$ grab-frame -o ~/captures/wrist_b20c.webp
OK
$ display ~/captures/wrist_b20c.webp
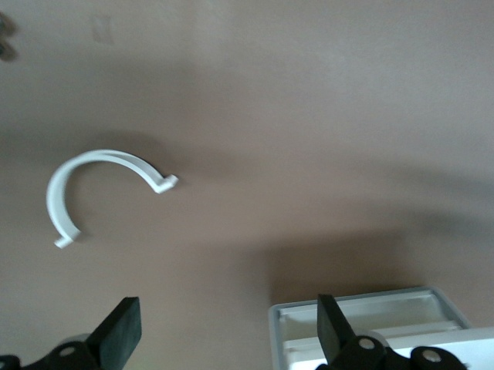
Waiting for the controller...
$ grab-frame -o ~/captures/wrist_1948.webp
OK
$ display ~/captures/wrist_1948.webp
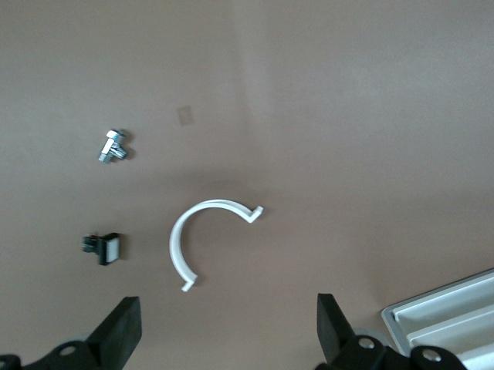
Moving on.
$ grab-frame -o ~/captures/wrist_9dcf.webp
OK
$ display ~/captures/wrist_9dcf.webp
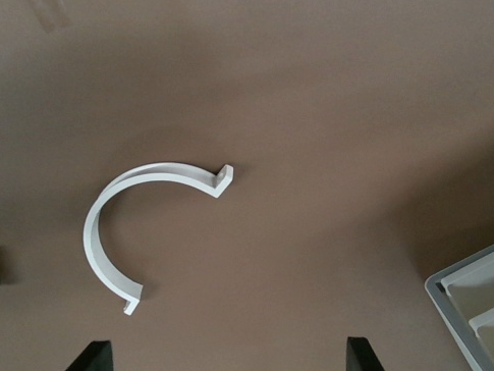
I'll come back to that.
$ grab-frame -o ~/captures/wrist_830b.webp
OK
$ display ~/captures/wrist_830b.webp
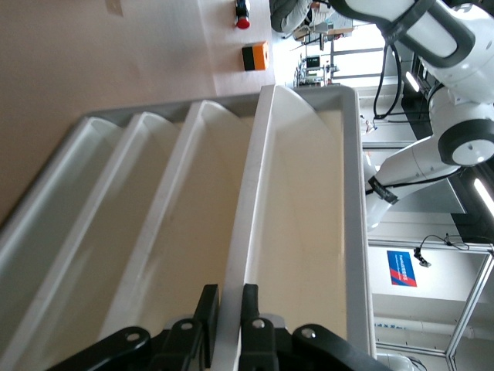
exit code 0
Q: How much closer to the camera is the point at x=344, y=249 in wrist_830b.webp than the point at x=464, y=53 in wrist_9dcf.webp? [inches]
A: 6.9 inches
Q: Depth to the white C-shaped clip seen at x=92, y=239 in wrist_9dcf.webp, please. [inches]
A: About 15.2 inches
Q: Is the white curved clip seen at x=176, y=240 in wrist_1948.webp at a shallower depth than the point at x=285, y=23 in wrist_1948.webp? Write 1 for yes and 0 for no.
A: 0
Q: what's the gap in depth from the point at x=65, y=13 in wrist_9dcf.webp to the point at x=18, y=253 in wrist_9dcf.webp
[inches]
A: About 3.6 inches
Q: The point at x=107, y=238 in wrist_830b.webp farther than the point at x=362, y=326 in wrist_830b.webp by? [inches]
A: About 3.9 inches
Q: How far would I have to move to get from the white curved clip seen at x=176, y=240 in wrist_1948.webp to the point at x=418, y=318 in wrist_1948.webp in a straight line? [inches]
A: About 16.5 inches
